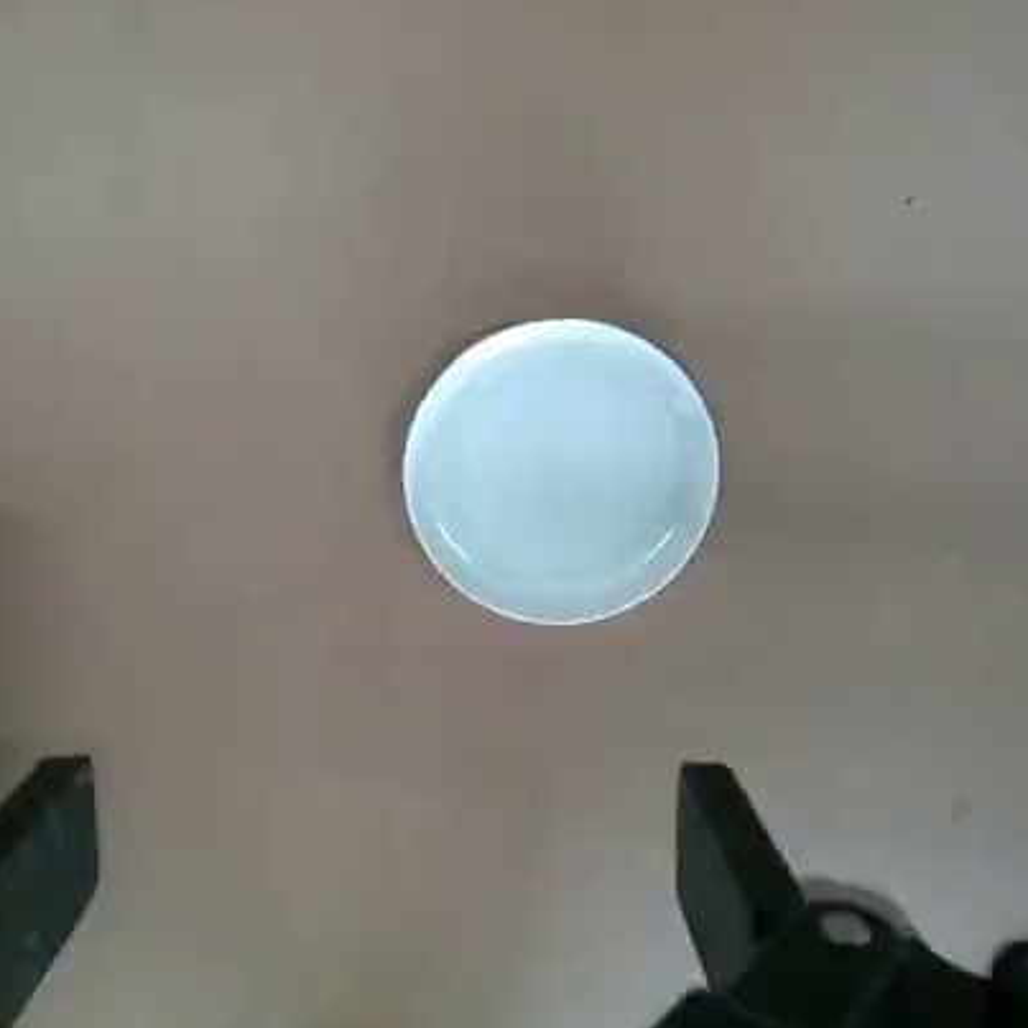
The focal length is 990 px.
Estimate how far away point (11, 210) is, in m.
0.577
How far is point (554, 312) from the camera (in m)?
0.588
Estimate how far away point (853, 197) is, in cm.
57.2
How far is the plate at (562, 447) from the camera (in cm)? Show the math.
Actual size ~ 18.8 cm
Edge pixels: (404, 471), (718, 471)
Size in the image = 718 - 404 = 314 px
Distance from the camera = focal length * actual size / size in the image = 990 * 18.8 / 314 = 59.3 cm
